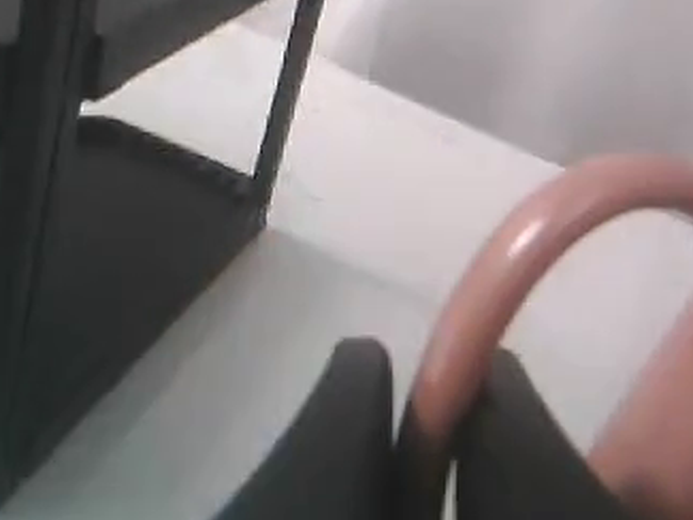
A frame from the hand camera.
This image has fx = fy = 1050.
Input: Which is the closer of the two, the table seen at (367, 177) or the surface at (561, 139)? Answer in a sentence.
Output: Of the table seen at (367, 177) and the surface at (561, 139), the shallower in depth is the table seen at (367, 177).
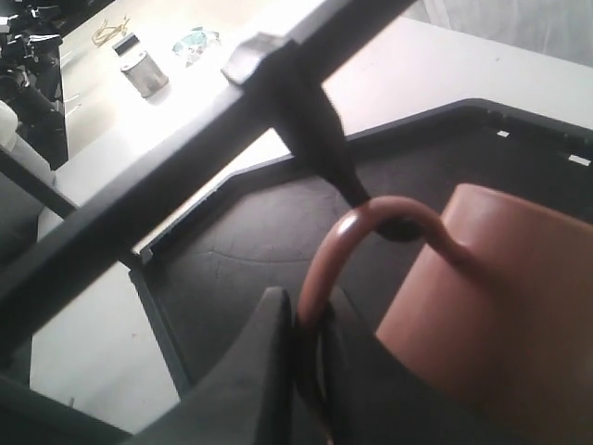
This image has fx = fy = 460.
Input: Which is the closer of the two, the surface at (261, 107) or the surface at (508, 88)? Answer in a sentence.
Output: Of the surface at (261, 107) and the surface at (508, 88), the shallower in depth is the surface at (261, 107).
